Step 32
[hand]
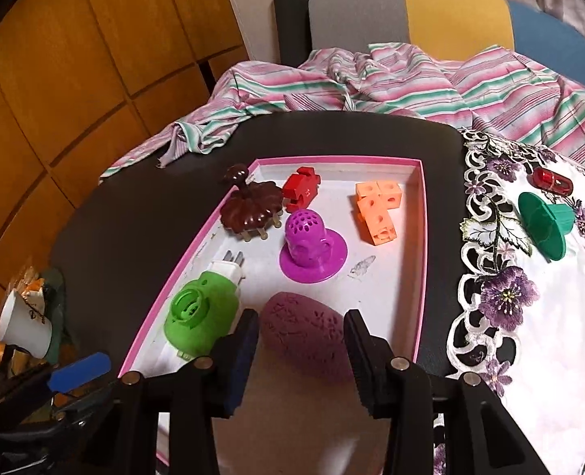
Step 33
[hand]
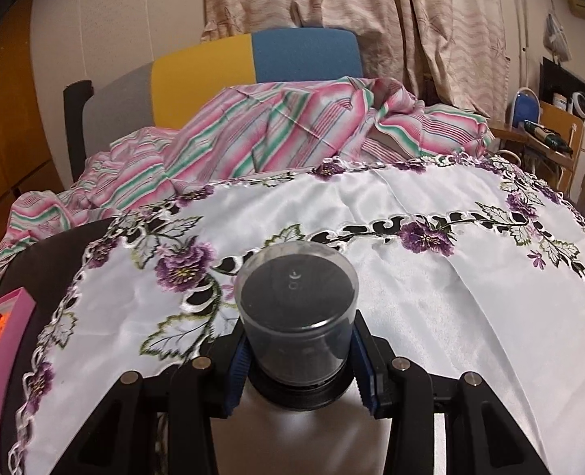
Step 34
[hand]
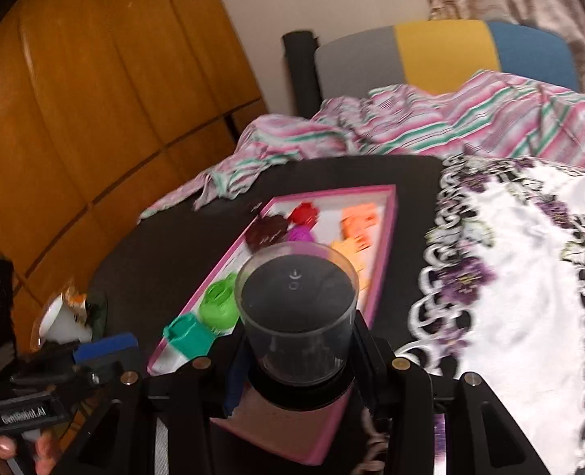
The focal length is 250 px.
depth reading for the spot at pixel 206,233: 46.2 centimeters
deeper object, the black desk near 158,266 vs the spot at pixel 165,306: the black desk near 158,266
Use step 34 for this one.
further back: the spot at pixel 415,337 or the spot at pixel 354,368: the spot at pixel 415,337
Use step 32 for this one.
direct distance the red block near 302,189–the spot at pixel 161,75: 96.7 centimeters
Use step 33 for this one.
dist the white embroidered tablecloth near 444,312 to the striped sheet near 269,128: 45.7 centimeters
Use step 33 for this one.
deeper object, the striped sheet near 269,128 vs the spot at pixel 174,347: the striped sheet near 269,128
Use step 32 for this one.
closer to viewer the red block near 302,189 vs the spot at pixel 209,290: the spot at pixel 209,290
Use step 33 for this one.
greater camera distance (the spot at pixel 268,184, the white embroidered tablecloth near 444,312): the spot at pixel 268,184
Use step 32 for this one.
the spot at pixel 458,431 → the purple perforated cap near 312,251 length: 14.9 centimeters
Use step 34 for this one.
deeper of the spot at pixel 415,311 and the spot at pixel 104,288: the spot at pixel 104,288
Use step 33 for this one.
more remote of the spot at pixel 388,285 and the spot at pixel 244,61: the spot at pixel 244,61
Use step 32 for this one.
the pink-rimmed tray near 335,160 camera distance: 25.1 centimeters
